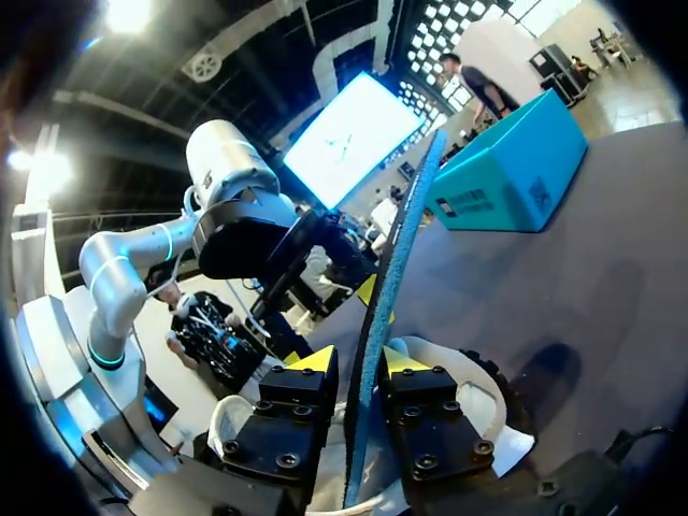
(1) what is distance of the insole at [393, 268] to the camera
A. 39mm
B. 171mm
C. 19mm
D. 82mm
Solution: D
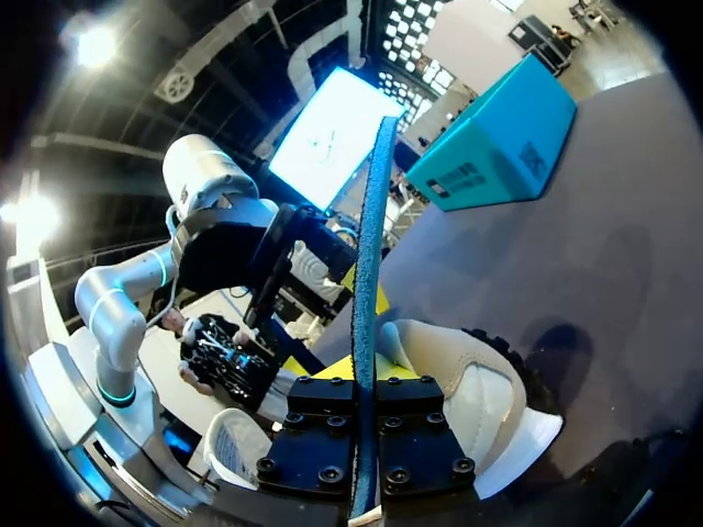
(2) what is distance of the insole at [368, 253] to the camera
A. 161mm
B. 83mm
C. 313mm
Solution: B
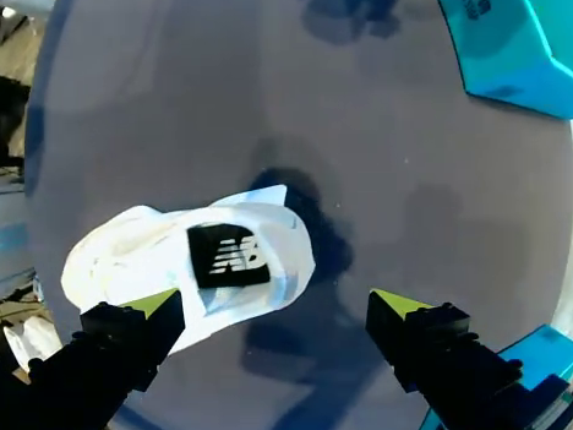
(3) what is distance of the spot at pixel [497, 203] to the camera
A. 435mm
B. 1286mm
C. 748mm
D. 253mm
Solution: D
